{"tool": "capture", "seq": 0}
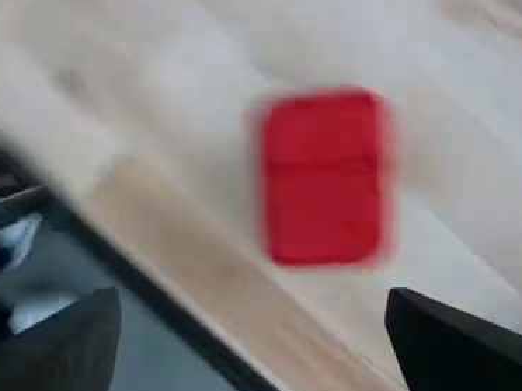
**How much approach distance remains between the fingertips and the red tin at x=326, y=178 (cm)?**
6.5

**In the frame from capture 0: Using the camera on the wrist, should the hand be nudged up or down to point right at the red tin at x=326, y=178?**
up

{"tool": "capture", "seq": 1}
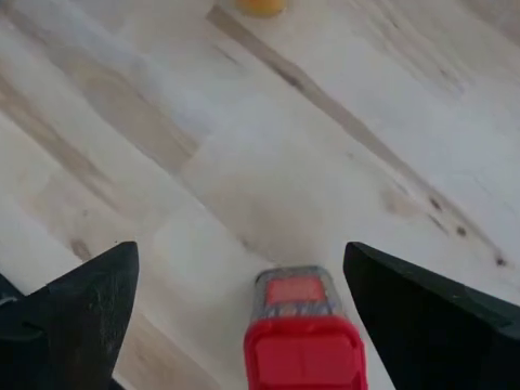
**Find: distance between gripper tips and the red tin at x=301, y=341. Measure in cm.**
5.6

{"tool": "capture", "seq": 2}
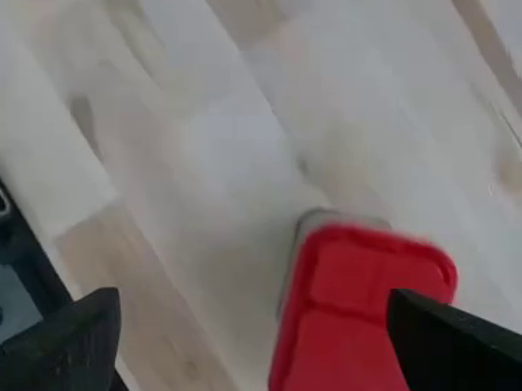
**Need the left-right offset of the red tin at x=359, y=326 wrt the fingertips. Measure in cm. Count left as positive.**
-3.4

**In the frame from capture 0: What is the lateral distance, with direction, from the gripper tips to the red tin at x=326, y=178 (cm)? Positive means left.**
-3.0

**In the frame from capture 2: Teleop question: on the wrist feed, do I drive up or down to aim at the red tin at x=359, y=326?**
down

